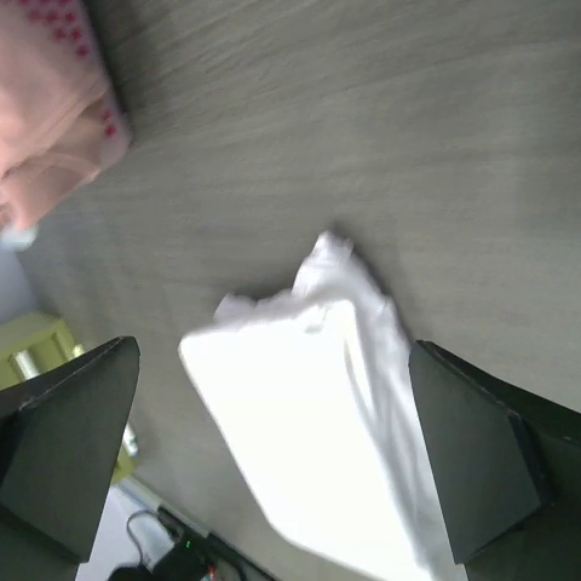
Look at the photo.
Q1. What forward distance along the approach axis separates the fingertips from the cloth at column 18, row 99, in cm?
A1. 14.0 centimeters.

Q2. The gripper needs to line up with the cloth at column 18, row 99; what side-to-side move does that take, in cm?
A2. Left by 12.8 centimeters.

